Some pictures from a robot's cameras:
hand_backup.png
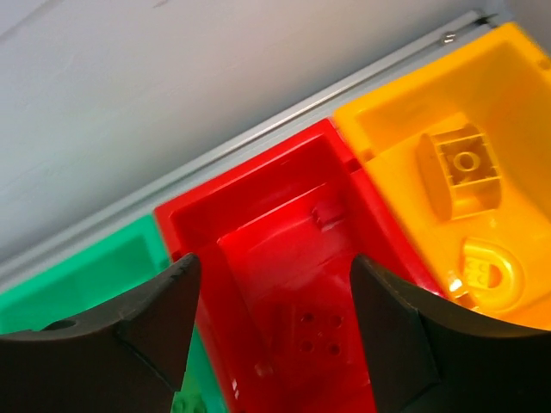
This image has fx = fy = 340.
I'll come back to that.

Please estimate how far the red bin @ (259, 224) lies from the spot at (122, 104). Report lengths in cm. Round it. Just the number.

13

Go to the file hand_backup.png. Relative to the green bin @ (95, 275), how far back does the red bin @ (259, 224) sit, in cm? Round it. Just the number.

5

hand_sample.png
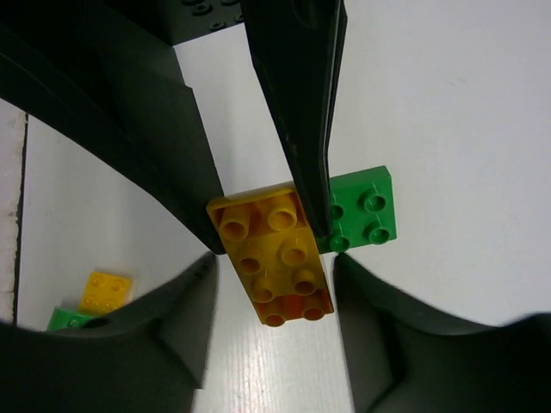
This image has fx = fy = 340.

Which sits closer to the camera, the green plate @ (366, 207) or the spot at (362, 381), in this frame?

spot at (362, 381)

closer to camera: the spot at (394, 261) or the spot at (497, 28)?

spot at (394, 261)

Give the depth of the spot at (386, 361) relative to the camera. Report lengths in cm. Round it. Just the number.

8

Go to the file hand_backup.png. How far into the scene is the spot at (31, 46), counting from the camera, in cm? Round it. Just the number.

18

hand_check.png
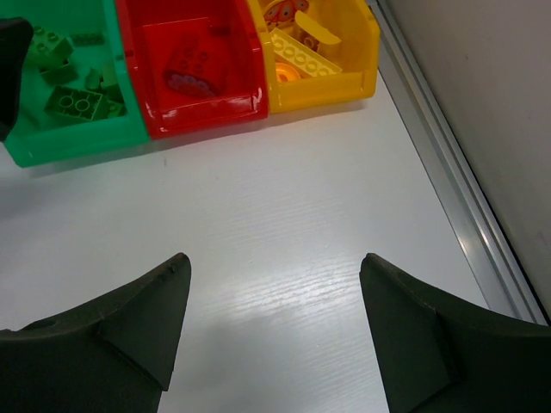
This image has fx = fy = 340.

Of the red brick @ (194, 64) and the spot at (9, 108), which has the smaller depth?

spot at (9, 108)

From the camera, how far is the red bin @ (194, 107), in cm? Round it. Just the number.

32

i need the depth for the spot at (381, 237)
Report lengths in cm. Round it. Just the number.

34

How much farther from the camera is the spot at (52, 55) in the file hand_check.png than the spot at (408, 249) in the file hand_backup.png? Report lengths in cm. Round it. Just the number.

17

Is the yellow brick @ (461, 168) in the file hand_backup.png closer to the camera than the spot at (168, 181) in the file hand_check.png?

Yes.

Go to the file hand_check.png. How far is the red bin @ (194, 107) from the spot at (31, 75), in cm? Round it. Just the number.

17

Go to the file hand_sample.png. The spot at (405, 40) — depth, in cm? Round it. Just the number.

41

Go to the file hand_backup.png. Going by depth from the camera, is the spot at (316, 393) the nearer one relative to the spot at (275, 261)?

Yes.

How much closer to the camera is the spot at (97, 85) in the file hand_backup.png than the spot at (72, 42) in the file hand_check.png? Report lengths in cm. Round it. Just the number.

16

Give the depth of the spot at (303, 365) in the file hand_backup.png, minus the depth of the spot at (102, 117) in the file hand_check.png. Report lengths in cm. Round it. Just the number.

-13

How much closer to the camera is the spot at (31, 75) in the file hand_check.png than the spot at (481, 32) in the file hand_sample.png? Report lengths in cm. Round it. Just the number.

10

